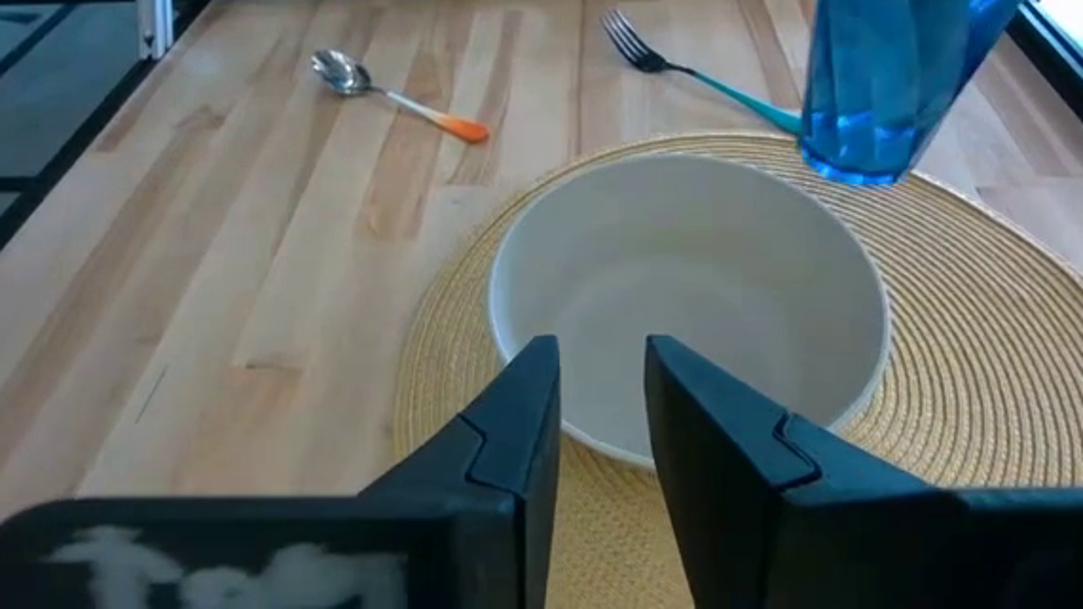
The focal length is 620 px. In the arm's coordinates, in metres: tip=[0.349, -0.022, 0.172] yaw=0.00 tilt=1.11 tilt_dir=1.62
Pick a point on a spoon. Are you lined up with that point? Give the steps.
Spoon: pixel (346, 76)
Where the gripper would land, going straight down: below the picture
Error right in the picture ≈ -0.187 m
Error up in the picture ≈ 0.372 m
Picture right, in the arm's axes = (cos(yaw), sin(yaw)) = (cos(0.00), sin(0.00)) = (1.000, 0.000)
Picture up, in the arm's axes = (-sin(yaw), cos(yaw)) = (0.000, 1.000)
Move = error right * picture right + error up * picture up = -0.187 * (1.000, 0.000) + 0.372 * (0.000, 1.000) = (-0.187, 0.372) m
Goal = tip + move = (0.349, -0.022) + (-0.187, 0.372) = (0.162, 0.350) m
Distance to move = sqrt((-0.187)^2 + 0.372^2) = 0.416 m
Lined up (within 0.02 m)? 0.416 >= 0.02, so no
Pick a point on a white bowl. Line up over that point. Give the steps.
White bowl: pixel (676, 245)
Where the gripper would land, going straight down: below the picture
Error right in the picture ≈ 0.042 m
Error up in the picture ≈ 0.180 m
Picture right, in the arm's axes = (cos(yaw), sin(yaw)) = (cos(0.00), sin(0.00)) = (1.000, 0.000)
Picture up, in the arm's axes = (-sin(yaw), cos(yaw)) = (0.000, 1.000)
Move = error right * picture right + error up * picture up = 0.042 * (1.000, 0.000) + 0.180 * (0.000, 1.000) = (0.042, 0.180) m
Goal = tip + move = (0.349, -0.022) + (0.042, 0.180) = (0.391, 0.158) m
Distance to move = sqrt(0.042^2 + 0.180^2) = 0.185 m
Already lined up (within 0.02 m)? 0.185 >= 0.02, so no
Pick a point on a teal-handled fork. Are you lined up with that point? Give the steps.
Teal-handled fork: pixel (632, 48)
Where the gripper would land, going straight down: below the picture
Error right in the picture ≈ 0.037 m
Error up in the picture ≈ 0.412 m
Picture right, in the arm's axes = (cos(yaw), sin(yaw)) = (cos(0.00), sin(0.00)) = (1.000, 0.000)
Picture up, in the arm's axes = (-sin(yaw), cos(yaw)) = (0.000, 1.000)
Move = error right * picture right + error up * picture up = 0.037 * (1.000, 0.000) + 0.412 * (0.000, 1.000) = (0.037, 0.412) m
Goal = tip + move = (0.349, -0.022) + (0.037, 0.412) = (0.386, 0.390) m
Distance to move = sqrt(0.037^2 + 0.412^2) = 0.414 m
Lined up (within 0.02 m)? 0.414 >= 0.02, so no
